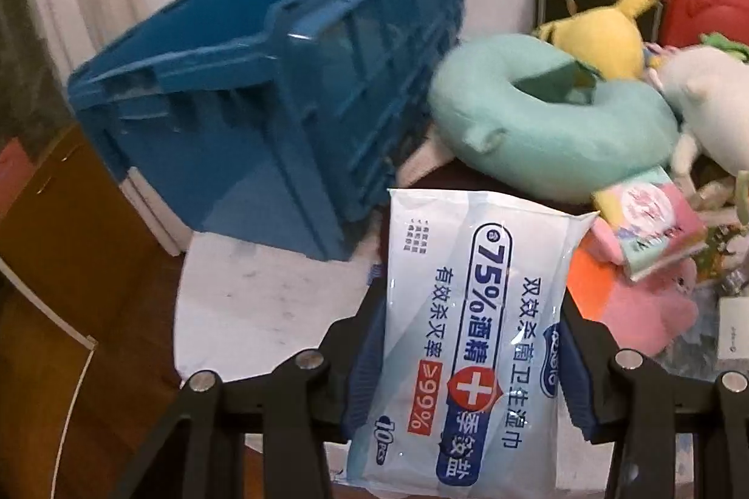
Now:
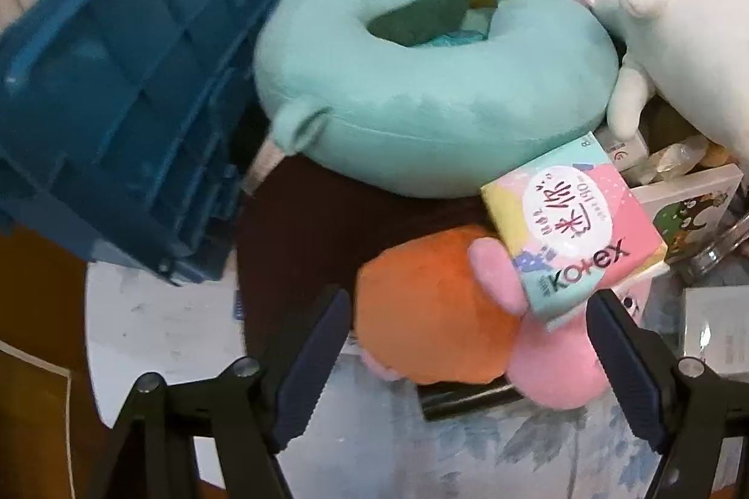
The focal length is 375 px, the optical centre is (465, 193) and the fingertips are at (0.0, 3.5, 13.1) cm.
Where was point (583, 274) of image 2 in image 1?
[658, 240]
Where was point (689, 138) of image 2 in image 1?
[723, 180]
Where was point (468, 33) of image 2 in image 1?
[573, 102]
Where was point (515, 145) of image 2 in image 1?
[617, 168]
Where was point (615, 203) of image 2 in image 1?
[676, 205]
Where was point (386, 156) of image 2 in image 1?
[537, 164]
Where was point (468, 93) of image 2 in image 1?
[589, 133]
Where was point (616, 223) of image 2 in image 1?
[677, 215]
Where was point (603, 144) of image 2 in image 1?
[668, 174]
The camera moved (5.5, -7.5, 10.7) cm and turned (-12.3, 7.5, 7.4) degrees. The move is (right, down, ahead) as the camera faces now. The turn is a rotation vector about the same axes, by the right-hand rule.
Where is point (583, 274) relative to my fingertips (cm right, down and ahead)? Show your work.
Match in image 1: (658, 240)
Lens distortion: noticeable, but triangulation still works here
Without the rotation = (658, 240) rotated by (12.3, -7.5, -7.4) degrees = (599, 138)
Shift in y = 138 - 274 = -136 px
Pixels from centre = 138 - 193 = -55 px
Depth = (focal length * move down - pixels from centre * move ahead) / shift = (375 * (-7.5) - (-55) * 10.7) / (-136) = (-2812.5 - (-588.5)) / (-136) = -2224 / (-136) = 16.4 cm
Right of the camera ~ 5.4 cm
Down from the camera ~ 3.7 cm
Offset = (right, down, depth) - fingertips = (5.4, 3.7, 16.4) - (0.0, 3.5, 13.1) = (5.4, 0.2, 3.3) cm
Between the fingers? no
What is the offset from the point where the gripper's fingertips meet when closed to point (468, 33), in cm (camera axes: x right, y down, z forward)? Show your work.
Match in image 1: (573, 102)
Lens distortion: too large to triangulate
Depth ~ 32.3 cm
Right of the camera ~ 0.2 cm
Down from the camera ~ -14.7 cm
Offset = (right, down, depth) - fingertips = (0.2, -14.7, 32.3) - (0.0, 3.5, 13.1) = (0.2, -18.2, 19.2) cm
Between the fingers? no
